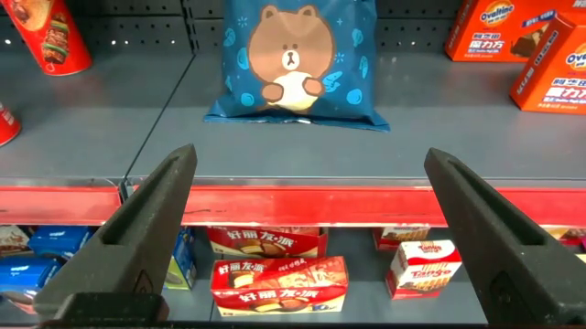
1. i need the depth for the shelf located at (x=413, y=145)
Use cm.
29.6 cm
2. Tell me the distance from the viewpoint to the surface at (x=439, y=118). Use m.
0.332 m
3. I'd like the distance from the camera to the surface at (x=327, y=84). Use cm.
27.8 cm
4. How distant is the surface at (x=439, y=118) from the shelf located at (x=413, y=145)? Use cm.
6.5 cm
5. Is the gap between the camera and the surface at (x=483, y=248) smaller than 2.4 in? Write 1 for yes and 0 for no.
0
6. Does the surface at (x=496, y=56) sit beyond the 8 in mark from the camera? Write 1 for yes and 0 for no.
1
